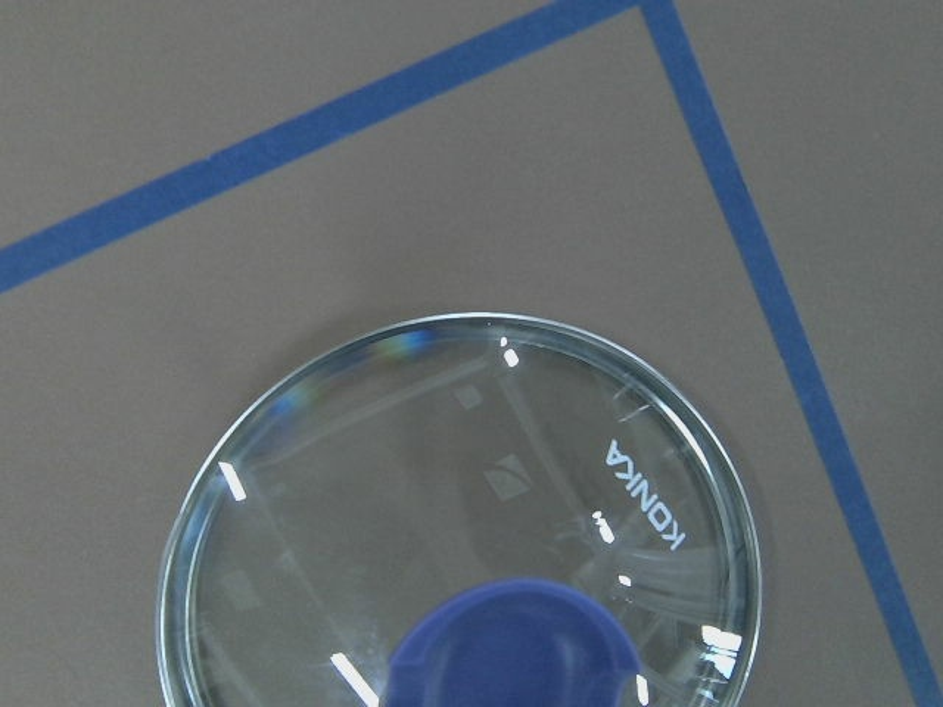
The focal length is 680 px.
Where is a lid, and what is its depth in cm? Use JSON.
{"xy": [473, 508], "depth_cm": 20.8}
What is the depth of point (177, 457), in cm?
19.5
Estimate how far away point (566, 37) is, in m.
0.198
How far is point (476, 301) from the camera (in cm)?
20.2
